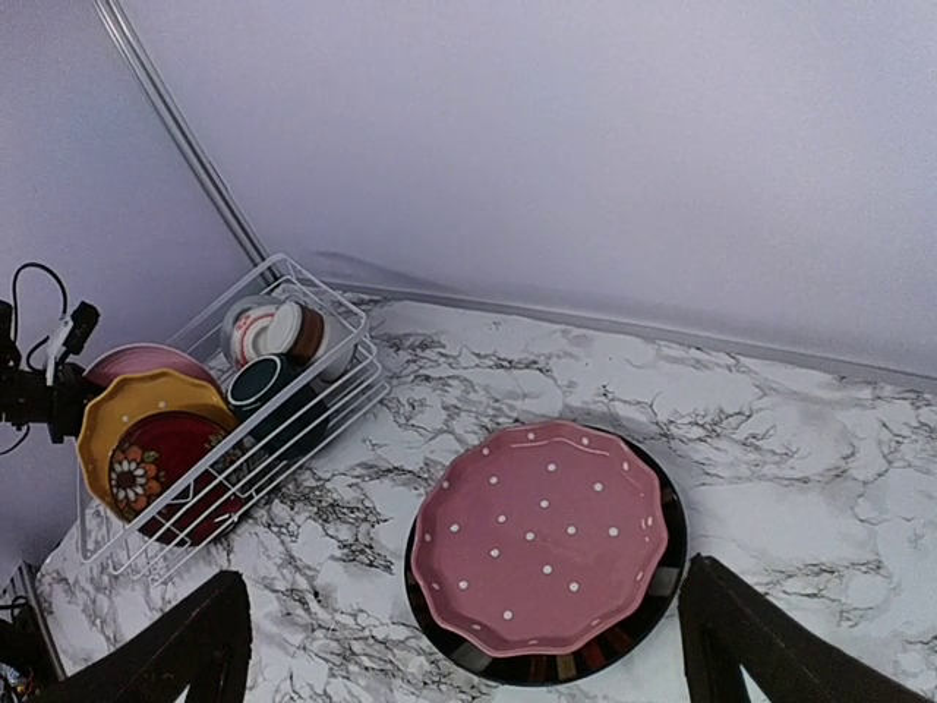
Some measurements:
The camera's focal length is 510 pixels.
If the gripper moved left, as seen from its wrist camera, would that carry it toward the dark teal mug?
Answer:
yes
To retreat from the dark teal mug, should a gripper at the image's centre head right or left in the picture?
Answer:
right
